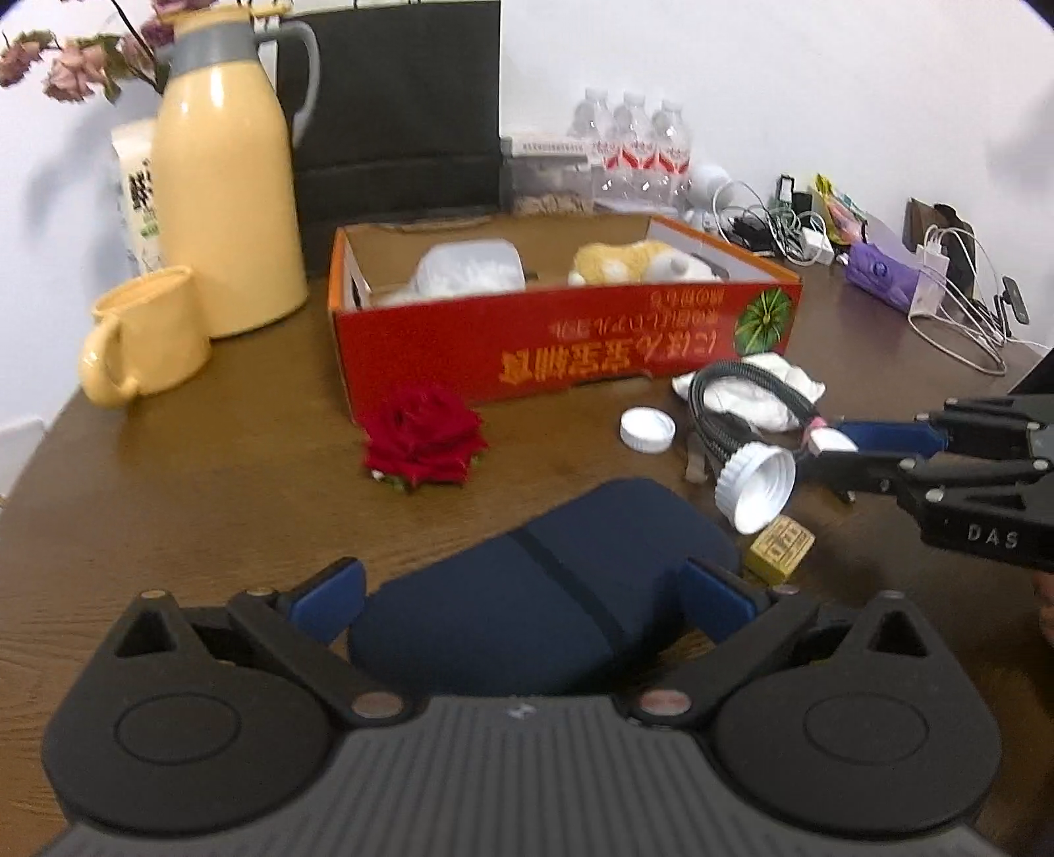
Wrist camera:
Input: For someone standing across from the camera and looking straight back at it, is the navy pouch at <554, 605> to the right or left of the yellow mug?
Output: left
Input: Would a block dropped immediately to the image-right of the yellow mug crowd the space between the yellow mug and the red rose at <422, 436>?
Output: yes
